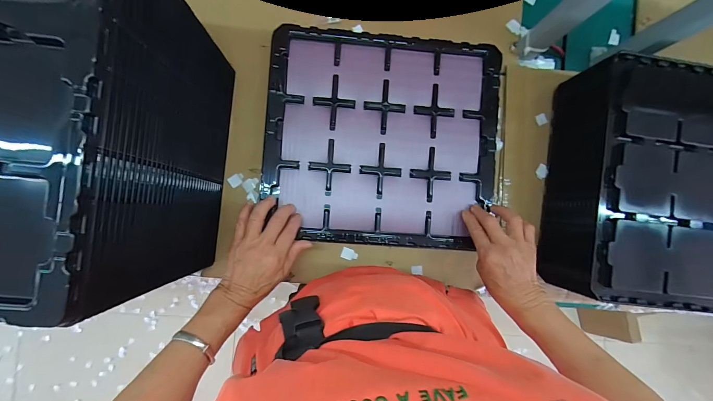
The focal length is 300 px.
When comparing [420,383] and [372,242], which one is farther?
[372,242]

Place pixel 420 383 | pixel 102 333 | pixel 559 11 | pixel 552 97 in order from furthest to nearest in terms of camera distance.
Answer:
pixel 102 333 → pixel 552 97 → pixel 559 11 → pixel 420 383

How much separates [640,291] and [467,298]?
23.6 cm

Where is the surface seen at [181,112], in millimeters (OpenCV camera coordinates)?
(-209, -106, 358)

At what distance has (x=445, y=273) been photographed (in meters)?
0.509

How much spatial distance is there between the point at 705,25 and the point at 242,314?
2.347ft

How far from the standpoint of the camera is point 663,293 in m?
0.409

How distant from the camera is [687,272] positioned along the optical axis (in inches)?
16.60

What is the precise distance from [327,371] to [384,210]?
1.014 feet

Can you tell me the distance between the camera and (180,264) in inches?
15.33

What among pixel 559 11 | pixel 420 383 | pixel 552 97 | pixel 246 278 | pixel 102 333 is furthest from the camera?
pixel 102 333

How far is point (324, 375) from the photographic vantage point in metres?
0.187

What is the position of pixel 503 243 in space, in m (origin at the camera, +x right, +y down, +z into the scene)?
(0.205, 0.060, 0.417)

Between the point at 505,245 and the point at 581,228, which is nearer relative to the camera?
the point at 505,245

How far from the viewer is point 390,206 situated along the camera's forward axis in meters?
0.481

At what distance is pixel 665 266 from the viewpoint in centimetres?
41.1

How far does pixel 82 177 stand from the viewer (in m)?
0.229

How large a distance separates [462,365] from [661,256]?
42.2 cm

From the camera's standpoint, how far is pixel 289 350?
0.905 ft

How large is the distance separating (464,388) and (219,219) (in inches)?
17.40

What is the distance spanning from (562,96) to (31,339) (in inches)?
77.04

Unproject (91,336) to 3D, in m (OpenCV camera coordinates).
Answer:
(-1.081, 0.557, 1.224)

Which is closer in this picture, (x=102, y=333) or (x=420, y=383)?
(x=420, y=383)
